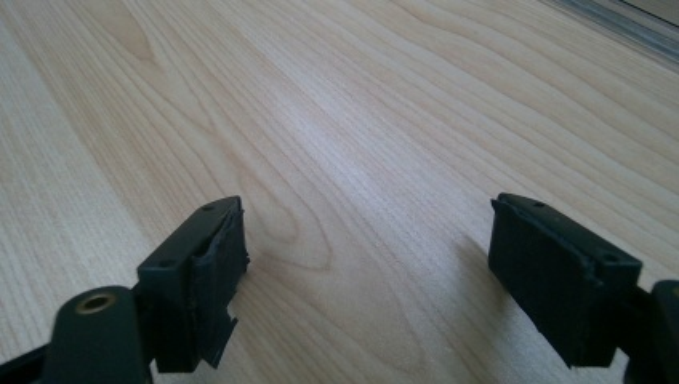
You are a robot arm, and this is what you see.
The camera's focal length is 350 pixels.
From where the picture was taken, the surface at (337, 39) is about 6.1 in away.
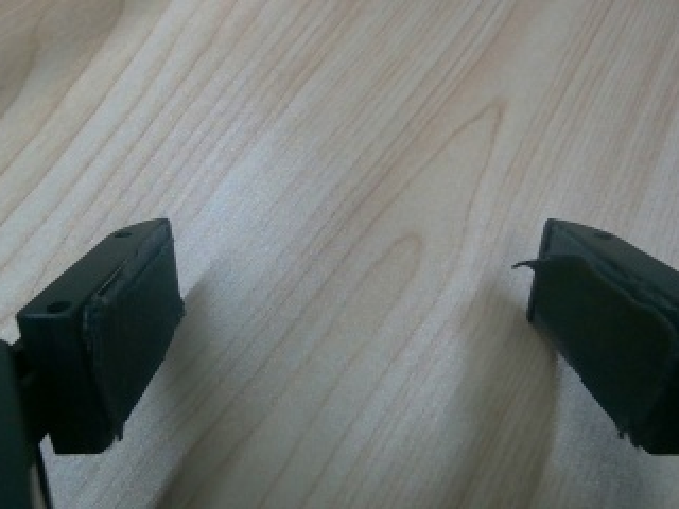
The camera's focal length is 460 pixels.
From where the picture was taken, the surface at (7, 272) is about 4.0 in away.
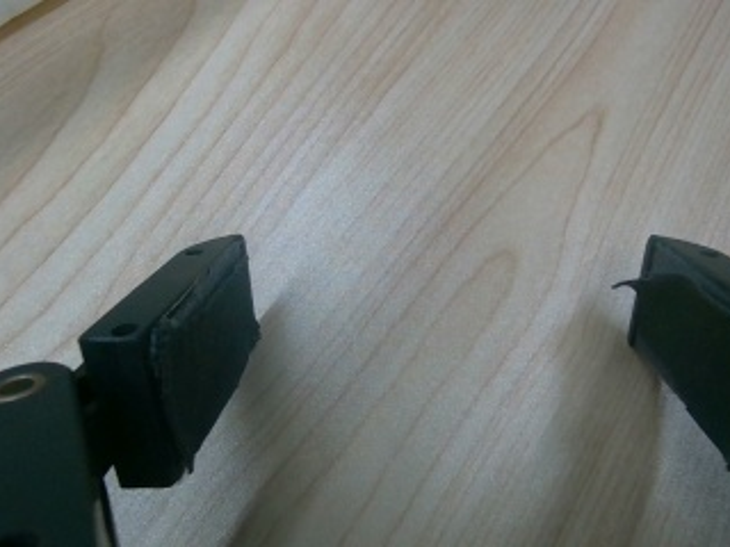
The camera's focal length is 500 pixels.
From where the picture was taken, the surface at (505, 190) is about 4.5 in away.
